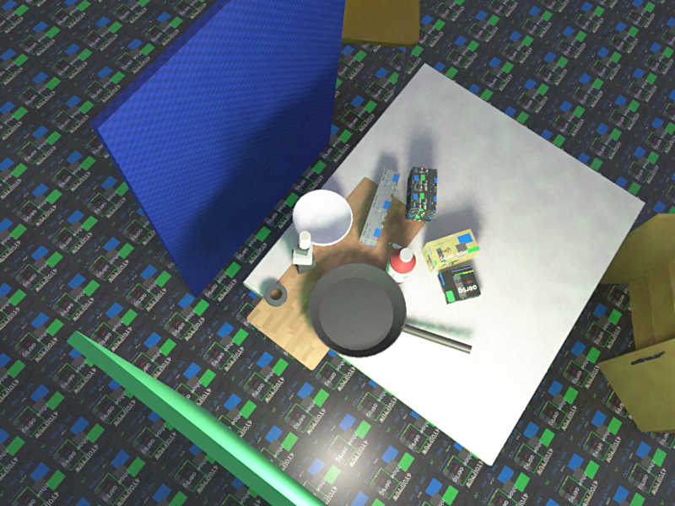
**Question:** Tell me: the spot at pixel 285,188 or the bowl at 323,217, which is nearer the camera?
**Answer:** the bowl at 323,217

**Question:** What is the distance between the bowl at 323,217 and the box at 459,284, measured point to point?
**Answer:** approx. 1.3 ft

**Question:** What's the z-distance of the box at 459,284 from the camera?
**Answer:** approx. 4.9 ft

